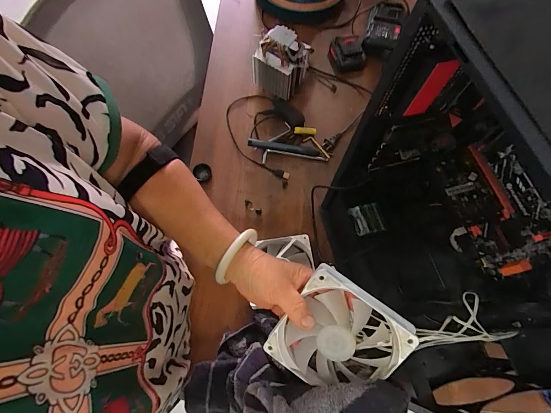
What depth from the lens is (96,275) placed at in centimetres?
23.3

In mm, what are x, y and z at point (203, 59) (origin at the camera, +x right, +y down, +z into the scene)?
(-208, -426, 897)

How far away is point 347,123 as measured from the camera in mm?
704

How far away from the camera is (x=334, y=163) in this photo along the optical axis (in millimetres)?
686

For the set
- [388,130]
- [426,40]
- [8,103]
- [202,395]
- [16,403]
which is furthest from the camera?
[202,395]

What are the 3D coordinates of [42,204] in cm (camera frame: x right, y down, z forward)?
(-14.8, -0.2, 19.7)

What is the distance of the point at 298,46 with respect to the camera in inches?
25.94

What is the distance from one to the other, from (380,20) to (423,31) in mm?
611

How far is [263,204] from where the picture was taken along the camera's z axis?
637 mm

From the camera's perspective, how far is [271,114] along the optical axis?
708mm

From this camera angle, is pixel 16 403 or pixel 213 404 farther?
pixel 213 404

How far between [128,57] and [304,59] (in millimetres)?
435

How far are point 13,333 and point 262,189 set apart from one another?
0.49 meters

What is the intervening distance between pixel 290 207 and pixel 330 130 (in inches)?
8.29

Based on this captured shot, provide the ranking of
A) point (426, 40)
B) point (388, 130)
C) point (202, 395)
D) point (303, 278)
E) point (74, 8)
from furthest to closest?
point (74, 8), point (202, 395), point (388, 130), point (303, 278), point (426, 40)

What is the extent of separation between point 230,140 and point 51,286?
0.53 metres

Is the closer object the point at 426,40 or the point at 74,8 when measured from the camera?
the point at 426,40

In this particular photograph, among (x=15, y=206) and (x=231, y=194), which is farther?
(x=231, y=194)

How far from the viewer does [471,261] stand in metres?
0.48

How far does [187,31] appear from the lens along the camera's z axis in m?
0.82

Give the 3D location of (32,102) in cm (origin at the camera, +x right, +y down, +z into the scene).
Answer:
(-17.2, -7.3, 21.9)

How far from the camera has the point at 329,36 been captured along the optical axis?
2.640ft

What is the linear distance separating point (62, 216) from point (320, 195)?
493 millimetres
